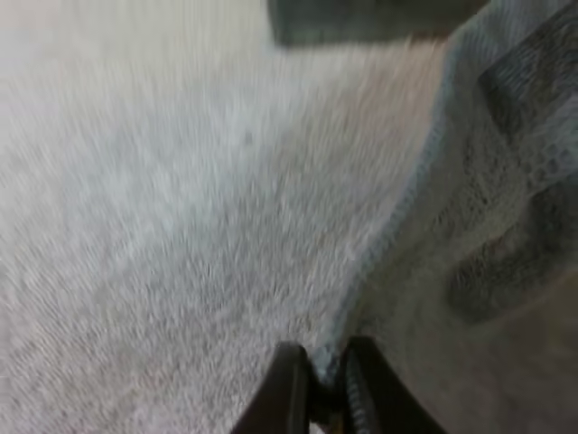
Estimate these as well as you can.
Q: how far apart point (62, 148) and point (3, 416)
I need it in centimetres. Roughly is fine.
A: 11cm.
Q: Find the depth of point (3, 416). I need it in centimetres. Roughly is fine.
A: 20cm.
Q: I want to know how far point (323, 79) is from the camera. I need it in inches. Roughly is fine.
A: 11in.
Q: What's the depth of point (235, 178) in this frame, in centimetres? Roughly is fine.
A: 25cm.
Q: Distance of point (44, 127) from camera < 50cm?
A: Yes.
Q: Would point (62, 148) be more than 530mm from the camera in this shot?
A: No.
